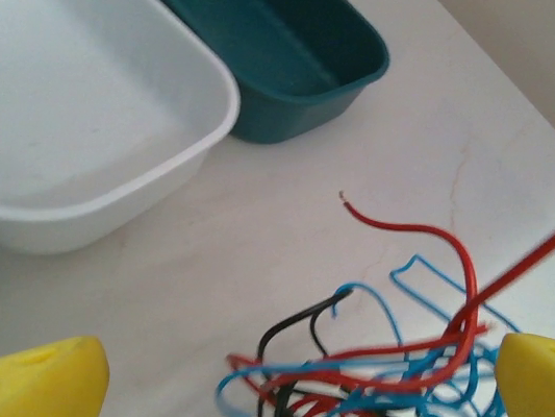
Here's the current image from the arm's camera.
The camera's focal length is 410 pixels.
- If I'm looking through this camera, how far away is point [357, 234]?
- about 31.2 centimetres
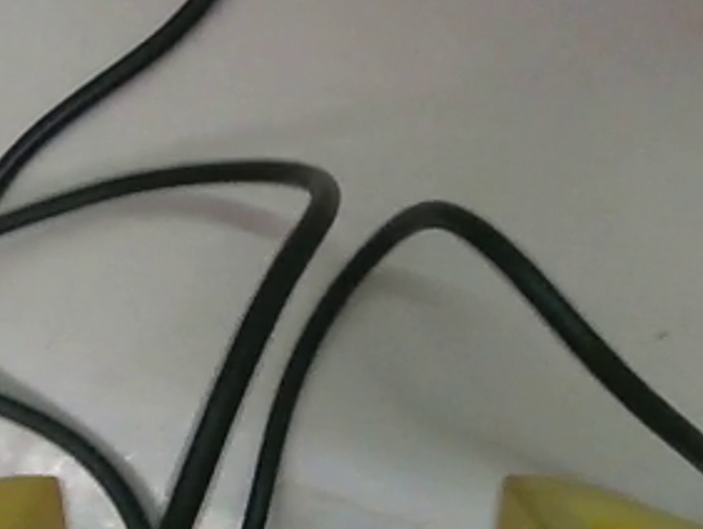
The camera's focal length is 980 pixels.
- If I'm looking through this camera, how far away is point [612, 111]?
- about 13.0 centimetres
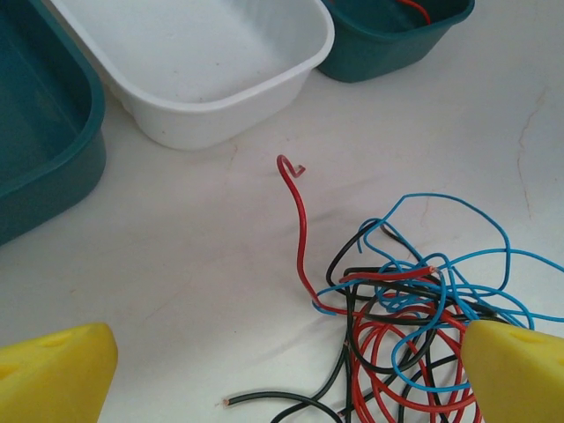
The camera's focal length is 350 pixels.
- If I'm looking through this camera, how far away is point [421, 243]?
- about 27.0 centimetres
